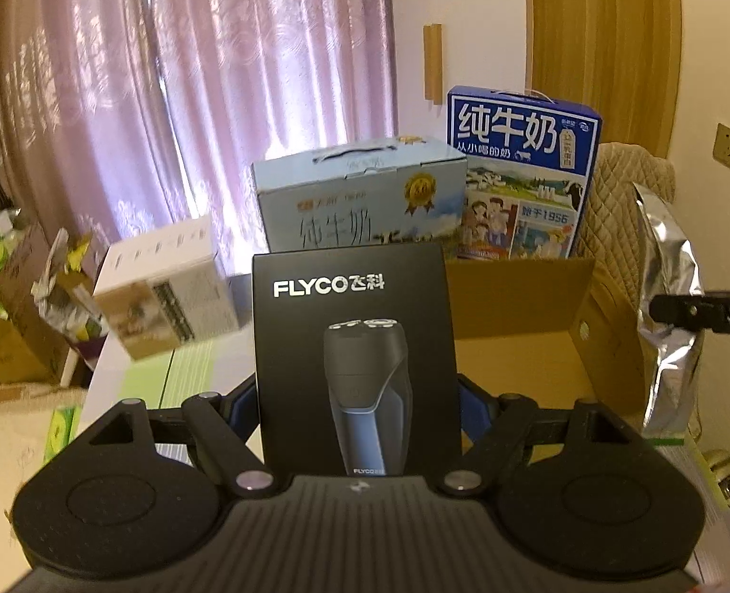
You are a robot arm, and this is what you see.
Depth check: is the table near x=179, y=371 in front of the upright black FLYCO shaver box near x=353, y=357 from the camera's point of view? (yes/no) no
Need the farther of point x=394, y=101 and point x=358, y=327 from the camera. point x=394, y=101
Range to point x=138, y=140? 1059 mm
